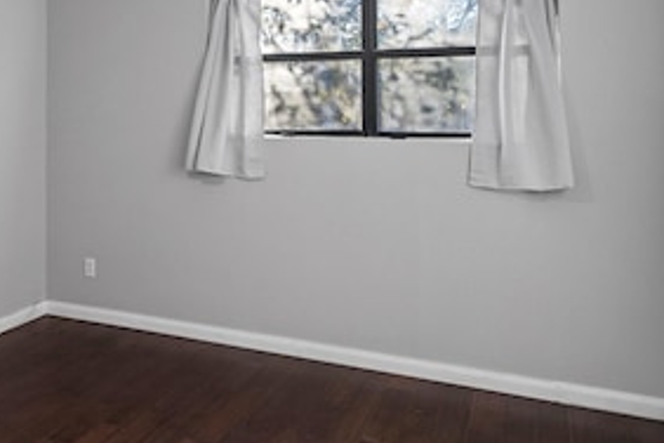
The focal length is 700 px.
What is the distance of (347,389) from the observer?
3710 millimetres

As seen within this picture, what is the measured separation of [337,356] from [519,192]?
1.30m

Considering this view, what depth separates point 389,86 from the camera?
389 cm

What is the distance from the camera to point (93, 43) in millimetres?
4238

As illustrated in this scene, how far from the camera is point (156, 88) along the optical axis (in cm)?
418

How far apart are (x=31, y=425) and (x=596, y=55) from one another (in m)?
3.10

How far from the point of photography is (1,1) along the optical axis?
12.7ft

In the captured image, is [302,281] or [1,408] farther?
[302,281]

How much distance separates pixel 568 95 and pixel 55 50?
9.99 ft

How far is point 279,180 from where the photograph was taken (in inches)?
159

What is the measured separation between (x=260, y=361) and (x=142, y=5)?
225cm

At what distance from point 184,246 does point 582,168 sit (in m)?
2.18

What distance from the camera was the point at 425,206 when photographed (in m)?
3.83

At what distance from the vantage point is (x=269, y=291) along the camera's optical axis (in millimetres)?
4129

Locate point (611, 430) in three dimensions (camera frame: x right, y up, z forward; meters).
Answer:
(1.16, -0.88, 3.53)

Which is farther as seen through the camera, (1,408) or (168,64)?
(168,64)

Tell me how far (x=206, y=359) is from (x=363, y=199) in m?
1.26

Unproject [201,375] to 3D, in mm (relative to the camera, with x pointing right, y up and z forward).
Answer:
(-709, -808, 3739)

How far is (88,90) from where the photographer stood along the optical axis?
430 centimetres

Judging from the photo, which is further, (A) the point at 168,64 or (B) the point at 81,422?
(A) the point at 168,64

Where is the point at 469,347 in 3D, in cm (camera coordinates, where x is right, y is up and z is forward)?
(65, -61, 387)
